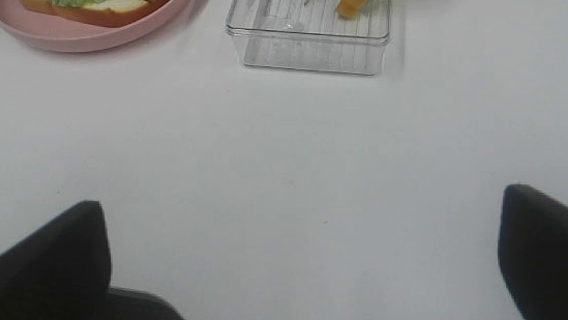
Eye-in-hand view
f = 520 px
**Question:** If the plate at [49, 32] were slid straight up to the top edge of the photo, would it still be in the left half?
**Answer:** Yes.

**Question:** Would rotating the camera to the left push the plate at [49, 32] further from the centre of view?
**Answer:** No.

